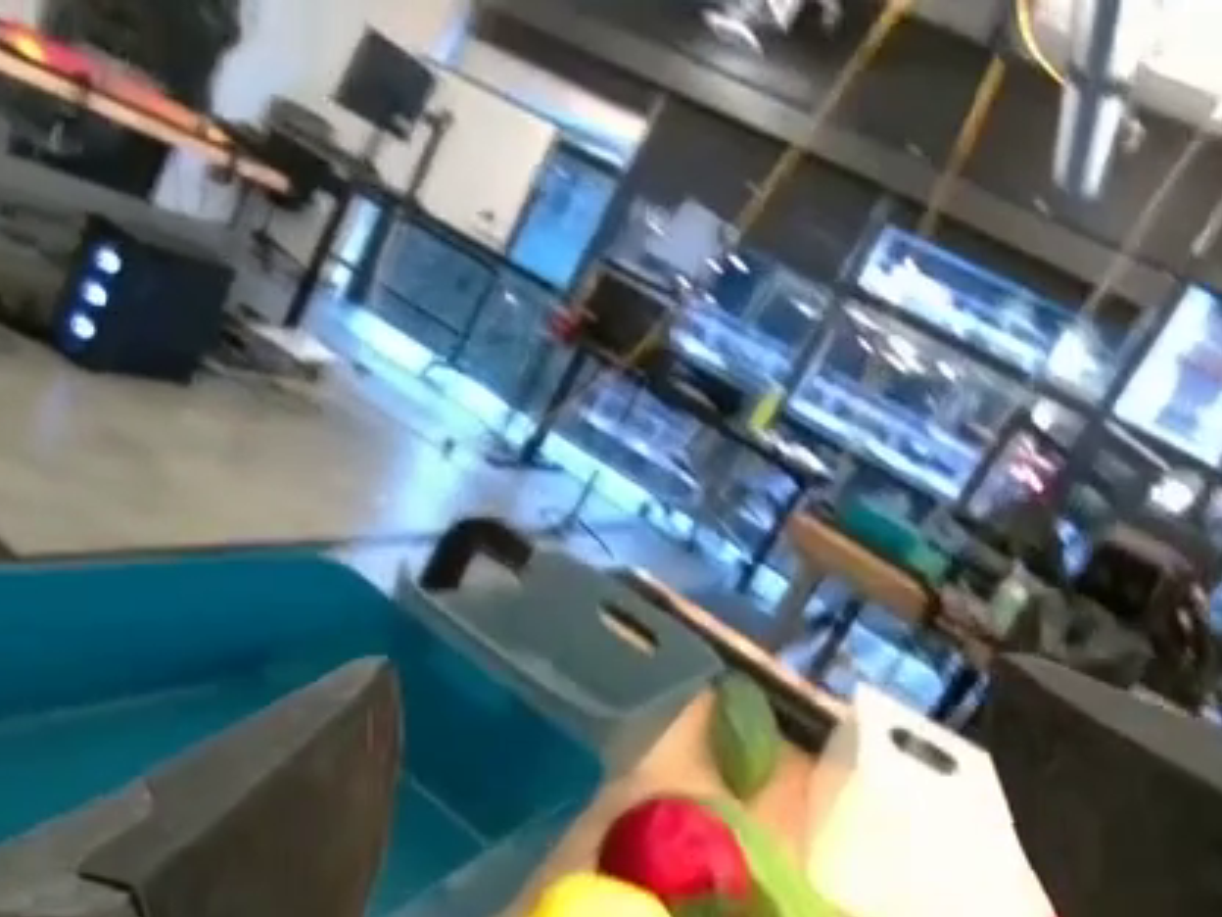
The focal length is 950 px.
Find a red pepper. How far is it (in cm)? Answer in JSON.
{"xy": [668, 850], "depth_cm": 40.2}
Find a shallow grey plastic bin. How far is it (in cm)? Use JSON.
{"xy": [562, 633], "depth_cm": 63.9}
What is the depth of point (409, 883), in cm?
38.4
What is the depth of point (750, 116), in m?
4.234
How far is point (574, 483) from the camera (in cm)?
455.2
